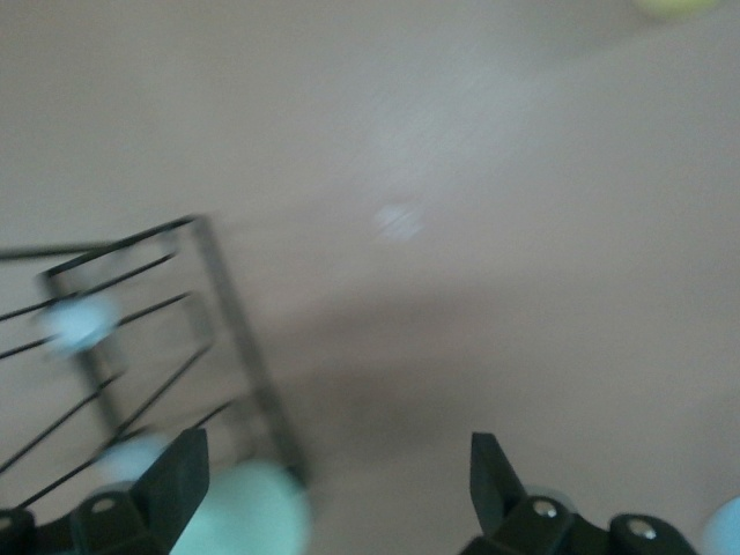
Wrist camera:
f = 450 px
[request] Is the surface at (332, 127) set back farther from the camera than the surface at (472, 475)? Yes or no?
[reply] Yes.
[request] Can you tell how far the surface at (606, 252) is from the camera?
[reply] About 31.7 centimeters.
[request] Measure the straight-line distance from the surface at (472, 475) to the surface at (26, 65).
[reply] About 40.8 centimeters.
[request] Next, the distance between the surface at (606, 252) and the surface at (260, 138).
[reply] About 26.2 centimeters.
